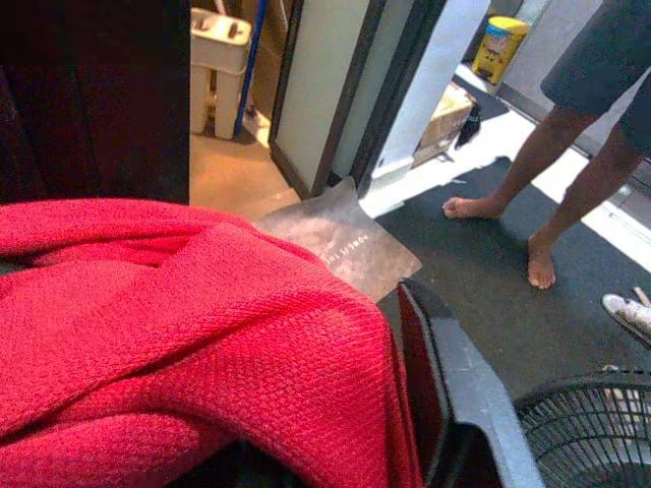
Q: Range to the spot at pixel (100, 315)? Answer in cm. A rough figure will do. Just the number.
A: 8
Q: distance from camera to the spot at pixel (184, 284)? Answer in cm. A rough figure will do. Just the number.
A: 8
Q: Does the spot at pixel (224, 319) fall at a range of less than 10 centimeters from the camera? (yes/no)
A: yes
